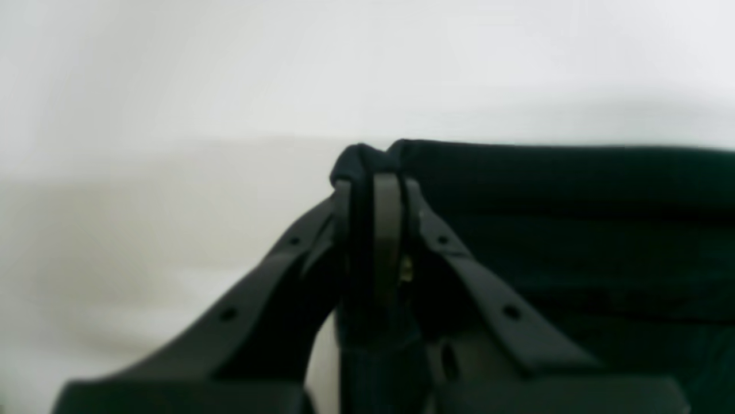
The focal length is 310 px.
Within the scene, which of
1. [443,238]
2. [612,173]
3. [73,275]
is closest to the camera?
[443,238]

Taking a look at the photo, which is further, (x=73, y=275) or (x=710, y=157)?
(x=73, y=275)

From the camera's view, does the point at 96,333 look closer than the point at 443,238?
No

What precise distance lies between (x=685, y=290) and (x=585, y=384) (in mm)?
163

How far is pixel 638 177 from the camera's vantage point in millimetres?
146

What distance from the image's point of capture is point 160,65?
186 mm

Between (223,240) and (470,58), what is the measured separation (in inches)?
6.97

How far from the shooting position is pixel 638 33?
0.501ft

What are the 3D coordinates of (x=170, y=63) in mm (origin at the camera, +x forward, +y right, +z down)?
(186, -122, -88)

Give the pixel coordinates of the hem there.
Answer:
[367,161]

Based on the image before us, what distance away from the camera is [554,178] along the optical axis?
149mm

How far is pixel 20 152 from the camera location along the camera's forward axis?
0.657ft

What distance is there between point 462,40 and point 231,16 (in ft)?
0.431

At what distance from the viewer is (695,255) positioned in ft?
0.485

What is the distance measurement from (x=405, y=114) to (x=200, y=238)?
0.478 feet

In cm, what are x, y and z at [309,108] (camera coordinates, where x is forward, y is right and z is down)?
(17.8, -3.7, -5.8)

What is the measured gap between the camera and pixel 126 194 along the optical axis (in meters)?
0.197

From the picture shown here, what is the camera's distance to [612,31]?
15.4 cm
